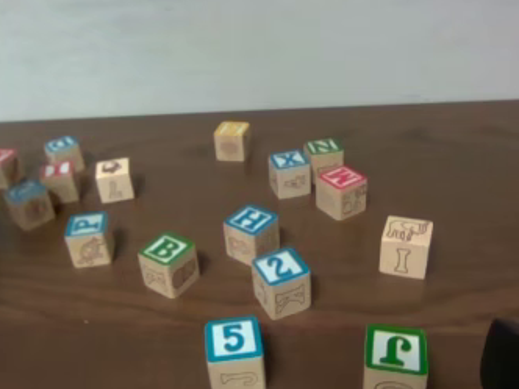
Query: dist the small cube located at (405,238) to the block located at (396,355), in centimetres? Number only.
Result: 9.9
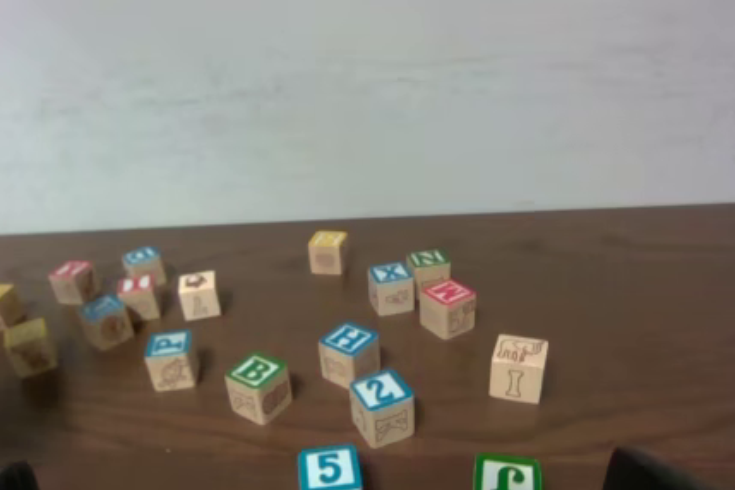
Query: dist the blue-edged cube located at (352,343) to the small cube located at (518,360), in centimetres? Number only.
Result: 10.2
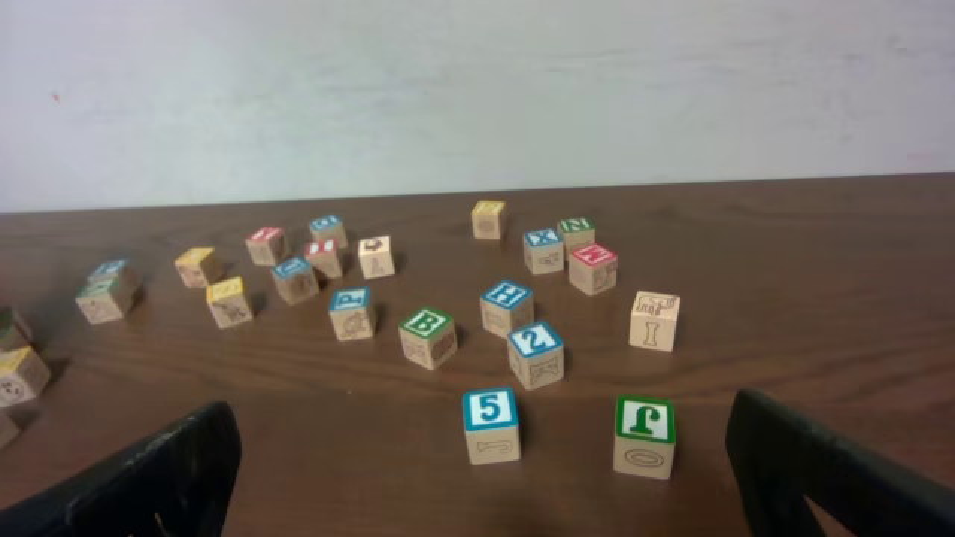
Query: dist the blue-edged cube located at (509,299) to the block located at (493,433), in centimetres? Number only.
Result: 11.8
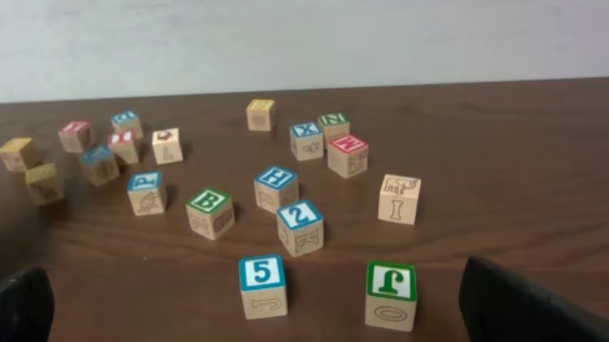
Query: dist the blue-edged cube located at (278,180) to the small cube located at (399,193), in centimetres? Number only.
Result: 10.2
